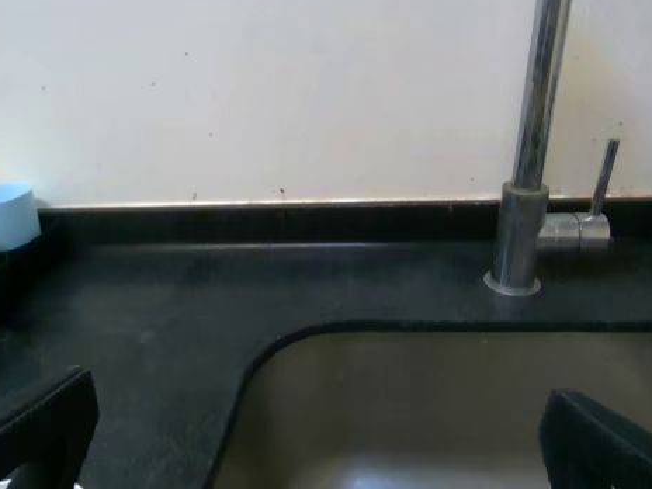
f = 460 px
**Please say distance from gripper finger tip until the faucet. In m, please.**
0.341m.

